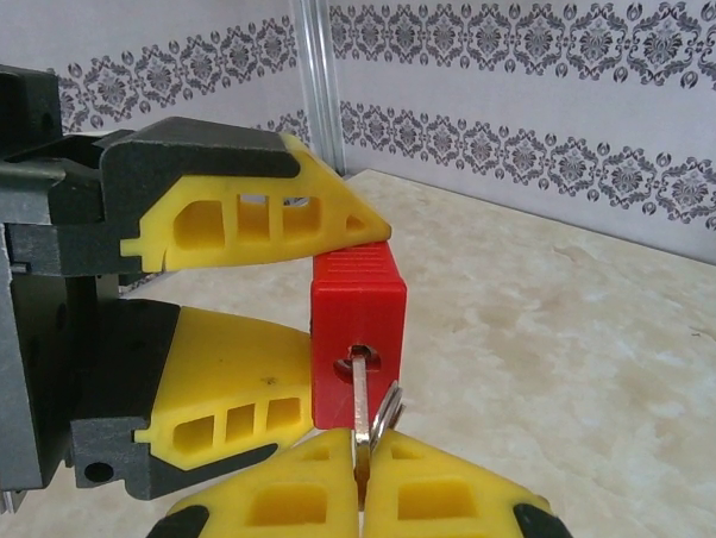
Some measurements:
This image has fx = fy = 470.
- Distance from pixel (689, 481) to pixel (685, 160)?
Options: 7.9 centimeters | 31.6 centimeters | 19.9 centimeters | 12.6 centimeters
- 31.6 centimeters
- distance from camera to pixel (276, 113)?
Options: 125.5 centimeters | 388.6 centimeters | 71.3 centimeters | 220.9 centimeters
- 71.3 centimeters
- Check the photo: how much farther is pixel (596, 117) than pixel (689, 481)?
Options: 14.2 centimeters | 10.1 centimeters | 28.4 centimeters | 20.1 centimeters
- 20.1 centimeters
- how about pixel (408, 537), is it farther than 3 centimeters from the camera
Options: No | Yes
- Yes
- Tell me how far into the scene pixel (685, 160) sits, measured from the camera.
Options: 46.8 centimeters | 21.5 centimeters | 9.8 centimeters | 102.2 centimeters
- 46.8 centimeters
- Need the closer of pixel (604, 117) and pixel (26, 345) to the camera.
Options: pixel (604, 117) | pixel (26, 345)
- pixel (26, 345)
